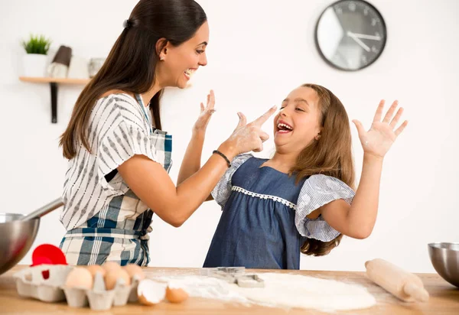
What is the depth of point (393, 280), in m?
0.966
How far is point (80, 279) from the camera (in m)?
0.824
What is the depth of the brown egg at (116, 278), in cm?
83.7
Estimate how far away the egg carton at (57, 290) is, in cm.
84.1
